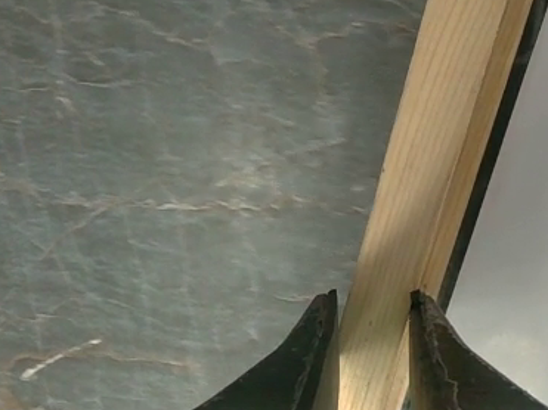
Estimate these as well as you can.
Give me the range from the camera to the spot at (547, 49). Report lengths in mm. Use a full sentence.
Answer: The z-distance from the camera to the spot at (547, 49) is 139 mm.
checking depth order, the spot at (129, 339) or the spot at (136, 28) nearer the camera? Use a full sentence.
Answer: Of the two, the spot at (129, 339) and the spot at (136, 28), the one nearest the camera is the spot at (136, 28).
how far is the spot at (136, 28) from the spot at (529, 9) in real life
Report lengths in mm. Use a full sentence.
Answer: The distance from the spot at (529, 9) to the spot at (136, 28) is 93 mm.
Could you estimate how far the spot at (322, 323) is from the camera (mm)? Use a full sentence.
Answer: The z-distance from the camera to the spot at (322, 323) is 119 mm.
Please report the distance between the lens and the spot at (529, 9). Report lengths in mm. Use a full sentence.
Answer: The photo places the spot at (529, 9) at a depth of 138 mm.
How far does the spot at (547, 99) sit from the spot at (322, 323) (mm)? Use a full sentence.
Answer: The spot at (322, 323) and the spot at (547, 99) are 76 mm apart.
